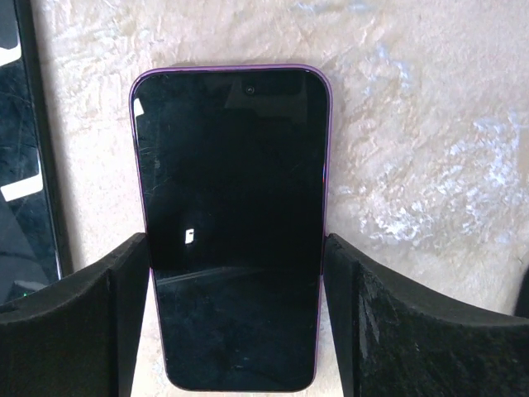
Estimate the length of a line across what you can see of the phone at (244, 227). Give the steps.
Real span ≈ 6.9 cm
Endpoints: (145, 227), (323, 227)
Apparent span = 323 - 145 = 178 px
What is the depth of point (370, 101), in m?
0.132
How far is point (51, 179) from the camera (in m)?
0.146
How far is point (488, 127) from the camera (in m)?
0.132
